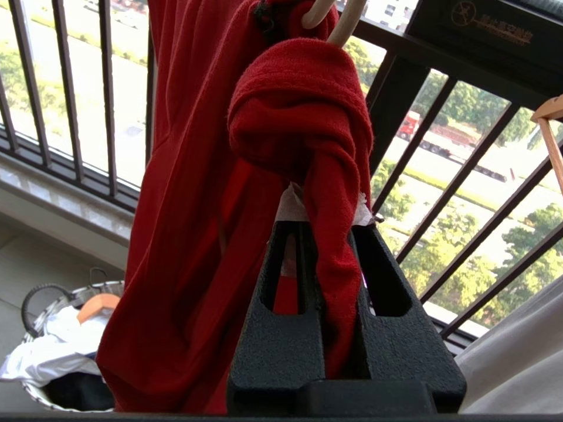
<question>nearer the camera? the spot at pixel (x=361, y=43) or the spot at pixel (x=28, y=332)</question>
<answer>Pretty sure it's the spot at pixel (x=361, y=43).</answer>
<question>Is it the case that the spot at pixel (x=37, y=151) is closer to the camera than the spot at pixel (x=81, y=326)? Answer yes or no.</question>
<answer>no</answer>
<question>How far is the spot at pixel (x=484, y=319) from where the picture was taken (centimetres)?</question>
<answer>Looks like 103 cm.</answer>
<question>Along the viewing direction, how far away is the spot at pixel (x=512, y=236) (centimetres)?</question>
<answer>Its depth is about 85 cm.</answer>
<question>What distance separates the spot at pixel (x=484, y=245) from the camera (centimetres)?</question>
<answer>Roughly 88 cm from the viewpoint.</answer>
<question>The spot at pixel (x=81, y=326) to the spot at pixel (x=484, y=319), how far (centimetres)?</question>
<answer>Close to 105 cm.</answer>
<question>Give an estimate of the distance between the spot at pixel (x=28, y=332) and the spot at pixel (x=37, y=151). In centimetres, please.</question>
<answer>My estimate is 64 cm.</answer>
